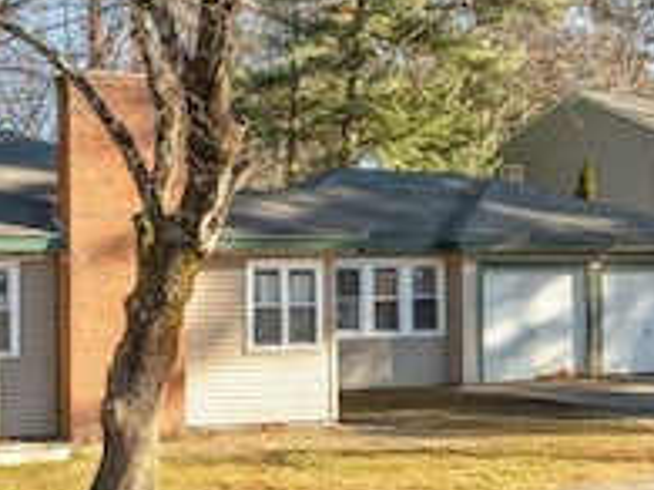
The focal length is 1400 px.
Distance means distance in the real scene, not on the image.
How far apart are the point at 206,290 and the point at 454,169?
18.1 metres

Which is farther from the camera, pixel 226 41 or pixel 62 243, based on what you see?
pixel 62 243

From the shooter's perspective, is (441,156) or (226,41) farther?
(441,156)

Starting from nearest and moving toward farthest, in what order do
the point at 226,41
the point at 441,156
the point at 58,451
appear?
the point at 226,41, the point at 58,451, the point at 441,156

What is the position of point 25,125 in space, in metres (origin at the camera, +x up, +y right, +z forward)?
(2.73, -6.90, 31.54)

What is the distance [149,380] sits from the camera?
11.1 meters

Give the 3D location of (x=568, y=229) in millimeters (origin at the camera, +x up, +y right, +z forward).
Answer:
(271, 4217, 25813)

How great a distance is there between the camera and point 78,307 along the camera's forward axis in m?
16.3

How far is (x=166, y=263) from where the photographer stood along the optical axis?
36.4 ft

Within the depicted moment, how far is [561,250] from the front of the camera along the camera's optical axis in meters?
25.5

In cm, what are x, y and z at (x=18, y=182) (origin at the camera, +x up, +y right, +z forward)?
(84, -416, 1858)

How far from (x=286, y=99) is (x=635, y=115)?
9705 millimetres

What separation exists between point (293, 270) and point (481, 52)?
17461mm

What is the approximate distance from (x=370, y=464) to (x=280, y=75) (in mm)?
19621

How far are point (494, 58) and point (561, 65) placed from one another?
943 centimetres

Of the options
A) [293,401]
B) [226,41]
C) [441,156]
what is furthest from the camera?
[441,156]

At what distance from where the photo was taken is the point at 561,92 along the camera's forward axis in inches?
1678

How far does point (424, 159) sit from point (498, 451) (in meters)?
19.3

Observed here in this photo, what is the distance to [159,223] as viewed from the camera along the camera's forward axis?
11.1 metres

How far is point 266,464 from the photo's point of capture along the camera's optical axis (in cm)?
1457

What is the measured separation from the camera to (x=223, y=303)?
18373mm

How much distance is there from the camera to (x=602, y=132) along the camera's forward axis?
38412 mm
